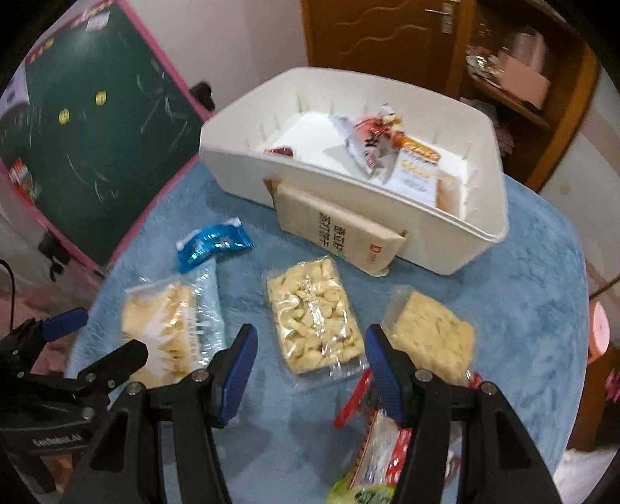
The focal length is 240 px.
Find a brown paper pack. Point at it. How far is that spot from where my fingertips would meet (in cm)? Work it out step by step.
Where the fingertips would meet: at (312, 332), depth ≈ 12.9 cm
Brown paper pack: at (341, 233), depth ≈ 19.7 cm
Forward = object depth − fingertip depth = 19.7 − 12.9 = 6.8 cm
Right of the fingertips ≈ 2.5 cm
Down from the fingertips ≈ -6.5 cm
Straight-line distance = √(forward² + right² + down²) = √(6.8² + 2.5² + (-6.5)²) = 9.7 cm
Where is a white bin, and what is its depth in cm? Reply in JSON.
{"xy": [387, 209], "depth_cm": 16.5}
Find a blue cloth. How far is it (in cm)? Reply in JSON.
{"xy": [504, 290], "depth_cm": 19.4}
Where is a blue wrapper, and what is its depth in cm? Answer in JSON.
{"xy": [213, 244], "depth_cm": 22.1}
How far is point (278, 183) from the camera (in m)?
0.200
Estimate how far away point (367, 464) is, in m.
0.122
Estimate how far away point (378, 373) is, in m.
0.093
